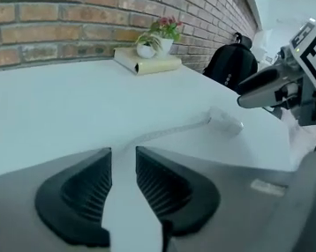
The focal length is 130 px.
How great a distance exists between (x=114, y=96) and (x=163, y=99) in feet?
0.39

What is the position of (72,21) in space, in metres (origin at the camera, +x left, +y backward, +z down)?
(0.229, -0.241, -0.286)

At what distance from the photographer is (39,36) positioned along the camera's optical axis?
0.668ft

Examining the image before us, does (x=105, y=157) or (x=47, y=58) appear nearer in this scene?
(x=105, y=157)

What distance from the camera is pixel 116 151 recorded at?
0.19m

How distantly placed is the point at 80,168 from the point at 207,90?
1.441 feet

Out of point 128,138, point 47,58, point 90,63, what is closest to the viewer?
point 128,138

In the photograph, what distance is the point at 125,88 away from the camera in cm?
30.8

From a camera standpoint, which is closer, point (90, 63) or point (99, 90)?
point (99, 90)

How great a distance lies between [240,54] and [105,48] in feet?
2.66

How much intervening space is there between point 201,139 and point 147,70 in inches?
10.05

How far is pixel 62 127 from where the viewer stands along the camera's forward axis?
17.5 centimetres

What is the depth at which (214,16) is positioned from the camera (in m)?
0.75

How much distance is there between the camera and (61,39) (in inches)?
9.95

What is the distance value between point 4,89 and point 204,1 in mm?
1002

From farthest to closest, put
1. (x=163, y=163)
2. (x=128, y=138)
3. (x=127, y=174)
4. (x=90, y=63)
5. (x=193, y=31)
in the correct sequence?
1. (x=193, y=31)
2. (x=90, y=63)
3. (x=128, y=138)
4. (x=127, y=174)
5. (x=163, y=163)

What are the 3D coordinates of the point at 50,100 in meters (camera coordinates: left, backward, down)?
(0.202, -0.199, -0.038)

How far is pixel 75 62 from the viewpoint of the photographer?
333mm

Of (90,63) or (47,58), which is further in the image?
(90,63)

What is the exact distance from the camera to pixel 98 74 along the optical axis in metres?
0.32

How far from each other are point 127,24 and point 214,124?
423mm

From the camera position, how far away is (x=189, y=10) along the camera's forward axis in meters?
0.55

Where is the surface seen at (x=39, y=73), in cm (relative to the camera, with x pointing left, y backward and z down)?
(30.3, -23.6, -11.9)
